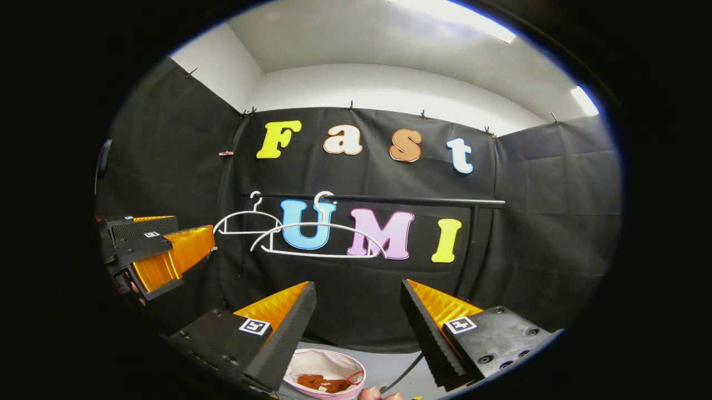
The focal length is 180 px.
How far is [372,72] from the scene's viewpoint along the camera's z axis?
127.4 centimetres

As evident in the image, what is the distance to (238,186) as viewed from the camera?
3.171 feet

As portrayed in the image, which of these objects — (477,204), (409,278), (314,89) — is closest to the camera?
(477,204)

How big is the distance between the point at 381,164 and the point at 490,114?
1.57 meters

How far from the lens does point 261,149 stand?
100.3cm

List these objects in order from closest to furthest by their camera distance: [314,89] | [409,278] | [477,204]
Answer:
1. [477,204]
2. [409,278]
3. [314,89]

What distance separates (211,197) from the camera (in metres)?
0.89

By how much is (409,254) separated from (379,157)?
0.68 meters

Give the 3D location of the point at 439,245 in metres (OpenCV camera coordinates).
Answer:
(0.484, 0.273, 0.951)

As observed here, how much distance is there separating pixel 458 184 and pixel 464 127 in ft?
2.00

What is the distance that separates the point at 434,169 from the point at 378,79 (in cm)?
111.0

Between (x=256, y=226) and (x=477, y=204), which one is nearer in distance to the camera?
(x=477, y=204)

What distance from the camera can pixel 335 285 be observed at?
0.91m

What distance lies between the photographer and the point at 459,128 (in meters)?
1.13

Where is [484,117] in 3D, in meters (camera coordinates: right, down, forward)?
(1.285, -1.004, 1.258)

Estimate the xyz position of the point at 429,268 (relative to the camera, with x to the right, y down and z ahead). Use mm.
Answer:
(421, 429, 931)

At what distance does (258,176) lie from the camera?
99.5 centimetres

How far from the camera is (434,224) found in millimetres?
971

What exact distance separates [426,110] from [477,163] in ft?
2.09

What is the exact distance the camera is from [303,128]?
105.5 centimetres

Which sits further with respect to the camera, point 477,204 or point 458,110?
point 458,110

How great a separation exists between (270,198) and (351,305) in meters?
0.87

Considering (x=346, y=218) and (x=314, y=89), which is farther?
(x=314, y=89)
